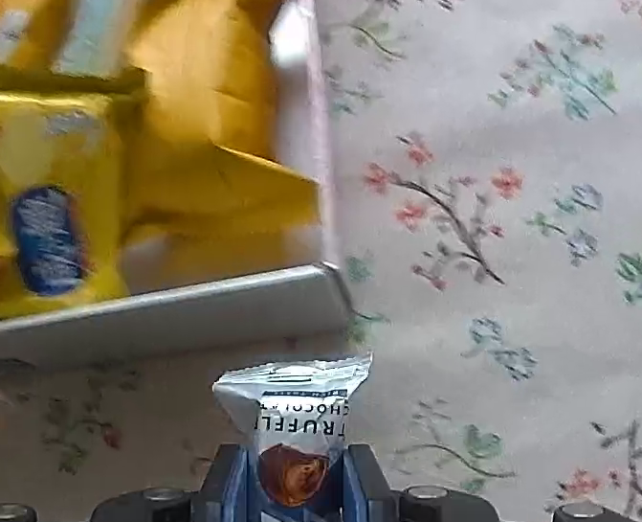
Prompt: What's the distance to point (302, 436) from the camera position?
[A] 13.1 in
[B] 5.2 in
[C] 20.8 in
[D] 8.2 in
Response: B

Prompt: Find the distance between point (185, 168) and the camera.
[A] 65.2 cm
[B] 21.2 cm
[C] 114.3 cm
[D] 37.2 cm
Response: B

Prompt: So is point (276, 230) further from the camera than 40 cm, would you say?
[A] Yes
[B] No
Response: B

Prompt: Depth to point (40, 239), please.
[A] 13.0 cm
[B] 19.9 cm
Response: B

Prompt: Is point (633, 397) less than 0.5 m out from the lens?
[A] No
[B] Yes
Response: B

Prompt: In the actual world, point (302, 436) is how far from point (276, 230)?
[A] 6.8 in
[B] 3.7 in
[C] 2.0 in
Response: B

